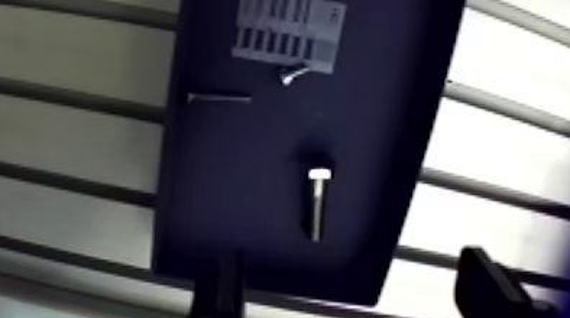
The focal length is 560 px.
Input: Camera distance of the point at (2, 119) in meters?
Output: 0.280 m from the camera.
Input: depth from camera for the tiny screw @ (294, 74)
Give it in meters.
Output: Roughly 0.268 m.
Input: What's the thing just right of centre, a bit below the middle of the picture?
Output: It's a silver bolt with a bright head.
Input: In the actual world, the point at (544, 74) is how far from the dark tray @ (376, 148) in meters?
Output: Somewhere around 0.105 m.
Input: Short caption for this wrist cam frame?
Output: Metal fasteners in a dark tray
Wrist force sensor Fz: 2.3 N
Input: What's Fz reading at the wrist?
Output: 2.3 N
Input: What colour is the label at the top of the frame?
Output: It's a pale greyish white with darker markings.
